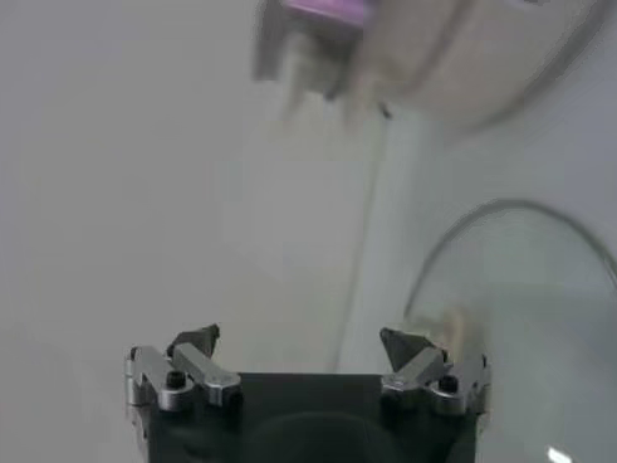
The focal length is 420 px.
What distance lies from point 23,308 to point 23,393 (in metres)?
0.13

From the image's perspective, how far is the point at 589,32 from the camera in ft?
0.95

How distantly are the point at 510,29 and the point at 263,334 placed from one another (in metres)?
0.52

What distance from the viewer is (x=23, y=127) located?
25.09 inches

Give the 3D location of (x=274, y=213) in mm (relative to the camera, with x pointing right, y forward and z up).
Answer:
(-56, 671, 29)

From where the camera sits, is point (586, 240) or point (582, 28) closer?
point (586, 240)

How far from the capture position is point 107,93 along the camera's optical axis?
656mm

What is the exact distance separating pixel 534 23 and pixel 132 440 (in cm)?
71.0

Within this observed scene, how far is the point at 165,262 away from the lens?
645 mm

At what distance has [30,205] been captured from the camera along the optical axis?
0.63 metres

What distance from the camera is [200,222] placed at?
2.155ft

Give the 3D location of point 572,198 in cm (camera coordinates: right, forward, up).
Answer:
(17.0, 27.7, 2.1)

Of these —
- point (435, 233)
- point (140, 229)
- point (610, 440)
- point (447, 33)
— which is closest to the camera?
point (610, 440)

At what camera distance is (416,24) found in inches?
10.87

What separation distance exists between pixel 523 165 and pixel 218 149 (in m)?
0.47

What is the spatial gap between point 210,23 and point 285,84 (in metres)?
0.48

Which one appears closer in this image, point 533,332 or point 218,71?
point 533,332

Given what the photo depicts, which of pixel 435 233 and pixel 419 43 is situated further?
pixel 435 233

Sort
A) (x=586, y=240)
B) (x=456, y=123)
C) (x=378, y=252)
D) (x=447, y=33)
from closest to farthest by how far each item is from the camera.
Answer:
(x=586, y=240), (x=447, y=33), (x=456, y=123), (x=378, y=252)

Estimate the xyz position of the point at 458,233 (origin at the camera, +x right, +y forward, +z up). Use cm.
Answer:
(14.0, 39.8, -0.2)

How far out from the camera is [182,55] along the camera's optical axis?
0.68 metres

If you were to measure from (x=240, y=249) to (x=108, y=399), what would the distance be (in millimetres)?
310

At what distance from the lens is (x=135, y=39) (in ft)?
2.19
